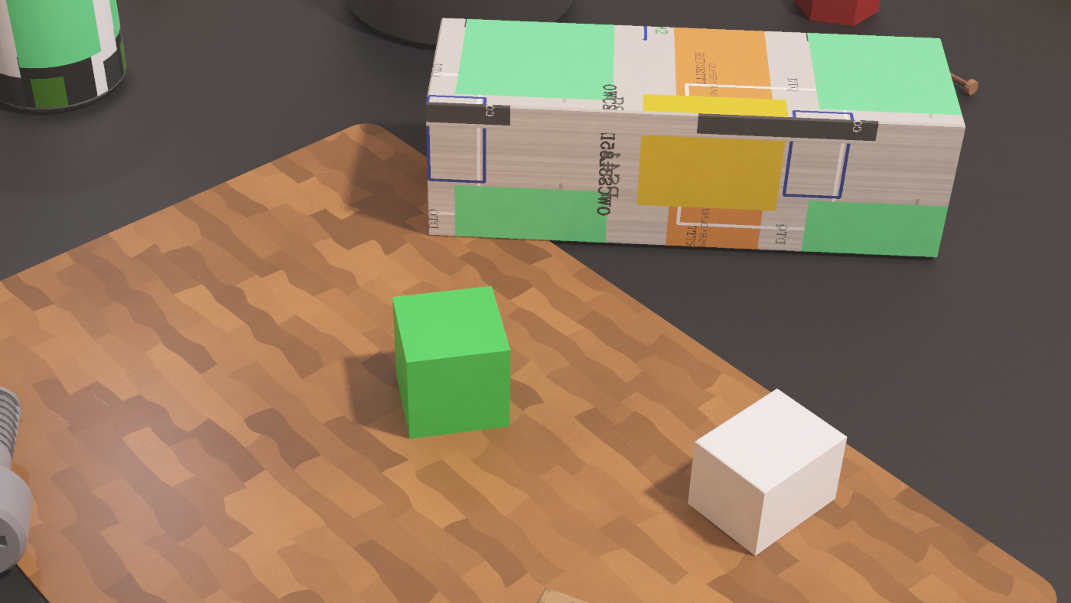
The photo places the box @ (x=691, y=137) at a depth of 66 cm.
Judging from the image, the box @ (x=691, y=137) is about 21 cm long.
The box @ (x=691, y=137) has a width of 9 cm.
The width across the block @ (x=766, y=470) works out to 5 cm.
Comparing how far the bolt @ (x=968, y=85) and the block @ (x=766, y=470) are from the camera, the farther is the bolt.
